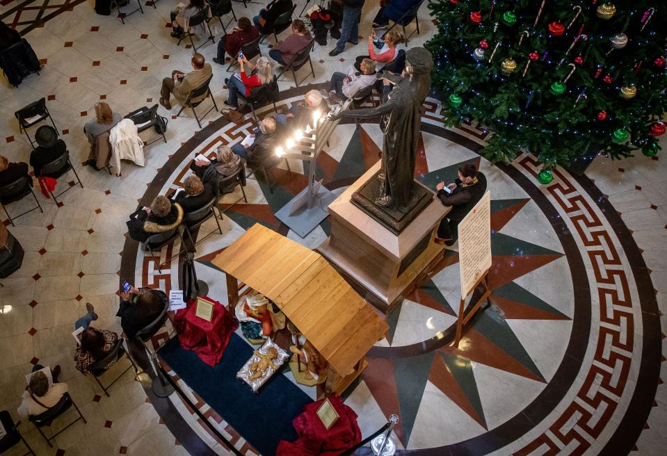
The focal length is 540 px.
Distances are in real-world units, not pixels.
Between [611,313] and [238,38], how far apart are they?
741 centimetres

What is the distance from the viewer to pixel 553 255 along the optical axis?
7.71 metres

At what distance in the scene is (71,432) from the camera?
6.37 meters

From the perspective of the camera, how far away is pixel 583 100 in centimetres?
701

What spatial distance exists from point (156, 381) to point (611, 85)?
22.8ft

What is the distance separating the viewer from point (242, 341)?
693cm

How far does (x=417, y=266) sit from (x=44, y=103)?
258 inches

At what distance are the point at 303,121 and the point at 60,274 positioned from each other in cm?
414

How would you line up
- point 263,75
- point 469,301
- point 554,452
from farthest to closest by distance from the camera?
point 263,75 → point 469,301 → point 554,452

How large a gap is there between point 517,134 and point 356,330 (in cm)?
430

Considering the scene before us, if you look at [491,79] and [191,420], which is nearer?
[191,420]

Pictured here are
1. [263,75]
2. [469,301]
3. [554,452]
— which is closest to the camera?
[554,452]

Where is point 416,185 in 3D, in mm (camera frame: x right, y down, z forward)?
(1028, -518, 6633)

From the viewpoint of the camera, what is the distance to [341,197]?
22.0 ft

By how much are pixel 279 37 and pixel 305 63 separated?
3.02 feet

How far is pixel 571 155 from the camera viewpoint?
7.73m

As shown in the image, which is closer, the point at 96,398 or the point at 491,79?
the point at 96,398

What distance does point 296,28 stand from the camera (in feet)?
30.2

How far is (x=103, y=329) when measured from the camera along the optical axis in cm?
716

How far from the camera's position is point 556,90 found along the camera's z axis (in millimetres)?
7016

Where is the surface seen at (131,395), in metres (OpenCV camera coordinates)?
(-2.48, 2.06, 6.63)

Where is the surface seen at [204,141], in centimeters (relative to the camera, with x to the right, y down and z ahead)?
(-217, -146, 907)

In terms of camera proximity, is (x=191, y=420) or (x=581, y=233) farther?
(x=581, y=233)
